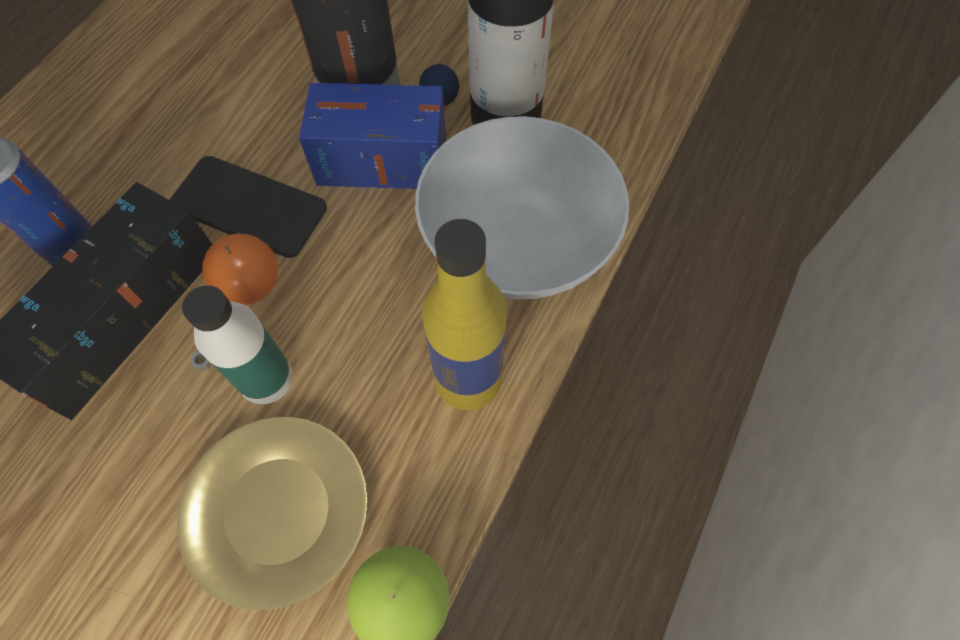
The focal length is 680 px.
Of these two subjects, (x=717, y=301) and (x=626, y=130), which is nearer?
(x=626, y=130)

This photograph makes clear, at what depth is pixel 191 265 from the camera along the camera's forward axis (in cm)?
63.4

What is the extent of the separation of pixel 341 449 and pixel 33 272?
360 millimetres

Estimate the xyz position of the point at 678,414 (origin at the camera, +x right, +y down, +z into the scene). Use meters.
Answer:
(0.373, 0.177, 1.282)

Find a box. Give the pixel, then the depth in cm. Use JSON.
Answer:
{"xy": [371, 133], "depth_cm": 63.0}

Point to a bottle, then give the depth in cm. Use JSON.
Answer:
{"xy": [237, 345], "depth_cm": 50.0}

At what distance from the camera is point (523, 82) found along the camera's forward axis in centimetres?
64.4

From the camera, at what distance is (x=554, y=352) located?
24.30 inches

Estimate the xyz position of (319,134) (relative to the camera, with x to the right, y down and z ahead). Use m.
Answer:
(-0.148, -0.171, 0.630)

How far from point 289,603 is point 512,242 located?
36.8 cm

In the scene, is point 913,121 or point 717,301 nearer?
point 717,301

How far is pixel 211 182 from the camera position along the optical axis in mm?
689

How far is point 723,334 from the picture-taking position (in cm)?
135.1

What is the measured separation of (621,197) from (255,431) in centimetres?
37.8

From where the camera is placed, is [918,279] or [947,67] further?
[947,67]

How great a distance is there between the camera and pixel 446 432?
1.924ft

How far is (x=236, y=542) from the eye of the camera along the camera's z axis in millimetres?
545

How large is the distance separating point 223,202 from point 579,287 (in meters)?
0.36

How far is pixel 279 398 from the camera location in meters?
0.60
